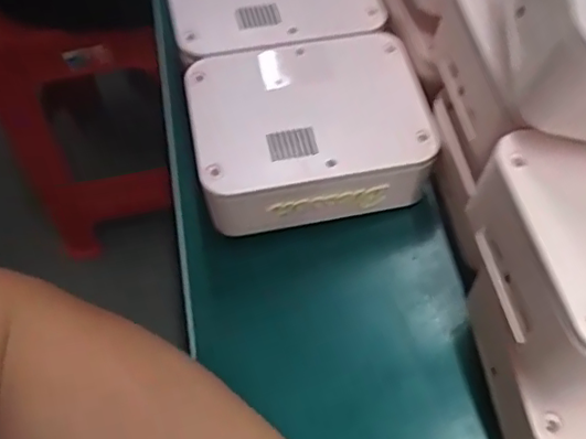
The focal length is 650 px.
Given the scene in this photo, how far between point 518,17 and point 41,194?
4.250 ft

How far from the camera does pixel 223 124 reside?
0.376 m

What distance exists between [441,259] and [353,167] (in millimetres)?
73

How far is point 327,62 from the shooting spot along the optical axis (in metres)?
0.379

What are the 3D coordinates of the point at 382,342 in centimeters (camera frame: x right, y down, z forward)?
(6.2, 8.5, 44.5)

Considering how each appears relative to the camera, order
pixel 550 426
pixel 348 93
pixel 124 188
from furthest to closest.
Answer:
pixel 124 188, pixel 348 93, pixel 550 426

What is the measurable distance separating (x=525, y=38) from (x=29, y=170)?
1281 mm

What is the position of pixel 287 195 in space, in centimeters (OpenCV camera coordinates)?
(-0.3, -1.2, 33.7)

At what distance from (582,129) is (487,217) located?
0.169 ft

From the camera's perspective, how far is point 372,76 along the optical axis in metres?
0.369

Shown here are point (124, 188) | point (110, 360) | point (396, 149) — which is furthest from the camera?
point (124, 188)

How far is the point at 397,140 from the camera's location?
0.342 m

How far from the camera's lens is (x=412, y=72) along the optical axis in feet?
1.190

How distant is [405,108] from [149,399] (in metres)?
0.197

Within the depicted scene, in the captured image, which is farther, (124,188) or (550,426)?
(124,188)

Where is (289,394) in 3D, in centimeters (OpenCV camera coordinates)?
(-0.2, 13.2, 49.3)

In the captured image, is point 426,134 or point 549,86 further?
point 426,134

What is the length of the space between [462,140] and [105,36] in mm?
633

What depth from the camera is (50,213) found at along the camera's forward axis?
4.625ft

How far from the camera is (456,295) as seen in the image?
0.348 meters

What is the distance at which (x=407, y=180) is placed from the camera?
1.140 feet

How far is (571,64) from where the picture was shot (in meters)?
0.211
